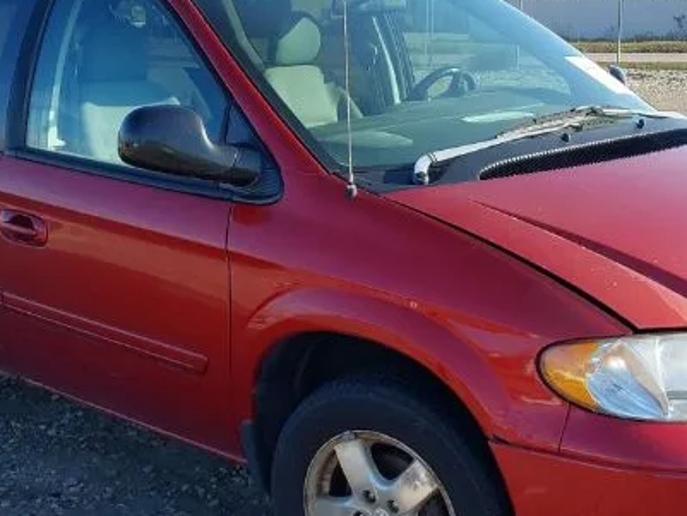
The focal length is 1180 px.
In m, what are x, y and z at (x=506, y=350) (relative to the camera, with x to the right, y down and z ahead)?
(0.39, 0.22, 2.83)

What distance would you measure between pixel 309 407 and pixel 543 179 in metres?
0.92

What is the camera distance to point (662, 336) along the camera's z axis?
2.75m

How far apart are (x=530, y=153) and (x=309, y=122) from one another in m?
0.66

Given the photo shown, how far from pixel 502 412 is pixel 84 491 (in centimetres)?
215

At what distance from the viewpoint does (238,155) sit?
3.41 metres

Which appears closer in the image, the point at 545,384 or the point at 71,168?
the point at 545,384

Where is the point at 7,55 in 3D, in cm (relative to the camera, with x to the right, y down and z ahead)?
(-121, -73, 433)

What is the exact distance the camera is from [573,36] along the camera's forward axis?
155 feet

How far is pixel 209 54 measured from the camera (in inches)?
143

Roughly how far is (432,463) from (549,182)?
0.88 m

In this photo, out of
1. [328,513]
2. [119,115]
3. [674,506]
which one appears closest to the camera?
[674,506]

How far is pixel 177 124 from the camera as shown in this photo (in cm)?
335

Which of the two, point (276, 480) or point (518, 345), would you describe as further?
point (276, 480)

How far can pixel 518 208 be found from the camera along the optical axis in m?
3.13

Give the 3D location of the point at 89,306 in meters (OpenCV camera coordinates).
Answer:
(-0.84, 0.16, 3.92)

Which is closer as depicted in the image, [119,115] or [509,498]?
[509,498]

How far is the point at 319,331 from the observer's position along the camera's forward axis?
327cm

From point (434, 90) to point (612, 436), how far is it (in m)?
1.65

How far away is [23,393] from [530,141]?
9.78ft

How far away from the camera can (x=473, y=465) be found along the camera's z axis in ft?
9.59

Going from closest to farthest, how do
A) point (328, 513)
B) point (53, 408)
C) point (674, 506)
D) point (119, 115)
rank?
point (674, 506), point (328, 513), point (119, 115), point (53, 408)

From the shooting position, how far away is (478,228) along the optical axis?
9.89ft
